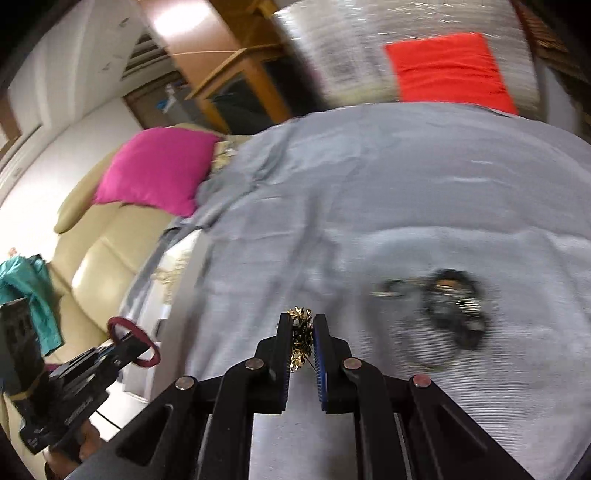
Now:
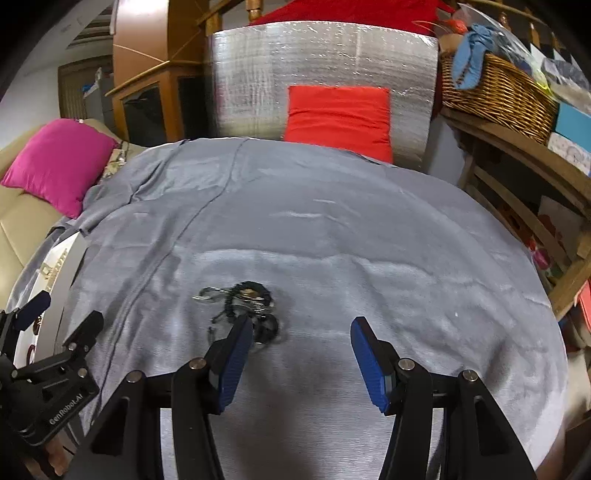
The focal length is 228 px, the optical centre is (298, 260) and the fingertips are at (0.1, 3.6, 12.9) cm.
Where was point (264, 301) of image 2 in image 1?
[470, 294]
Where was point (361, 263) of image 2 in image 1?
[548, 237]
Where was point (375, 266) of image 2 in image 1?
[560, 241]
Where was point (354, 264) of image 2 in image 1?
[544, 239]
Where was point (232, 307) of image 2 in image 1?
[429, 304]
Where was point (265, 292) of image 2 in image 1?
[468, 282]
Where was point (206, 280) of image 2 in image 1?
[381, 269]
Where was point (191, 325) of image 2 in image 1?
[374, 332]
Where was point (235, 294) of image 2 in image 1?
[429, 287]
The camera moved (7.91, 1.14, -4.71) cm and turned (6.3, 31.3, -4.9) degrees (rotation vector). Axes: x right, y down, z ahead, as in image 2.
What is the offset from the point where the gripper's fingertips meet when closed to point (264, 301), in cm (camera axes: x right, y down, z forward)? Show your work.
In image 1: (470, 294)
Lens distortion: too large to triangulate
Estimated depth ≈ 23.9 cm
Right of the camera ≈ -3.7 cm
Down from the camera ≈ 4.4 cm
From the fingertips = (right, down, depth) - fingertips = (-3.7, 4.4, 23.9) - (0.1, 3.6, 12.9) = (-3.8, 0.8, 11.0) cm
Between the fingers? no
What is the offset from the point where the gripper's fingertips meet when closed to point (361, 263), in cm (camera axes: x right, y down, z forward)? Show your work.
In image 1: (548, 237)
Lens distortion: too large to triangulate
Estimated depth ≈ 29.5 cm
Right of the camera ≈ 8.3 cm
Down from the camera ≈ 0.5 cm
From the fingertips = (right, down, depth) - fingertips = (8.3, 0.5, 29.5) - (0.1, 3.6, 12.9) = (8.2, -3.1, 16.6) cm
Between the fingers? no
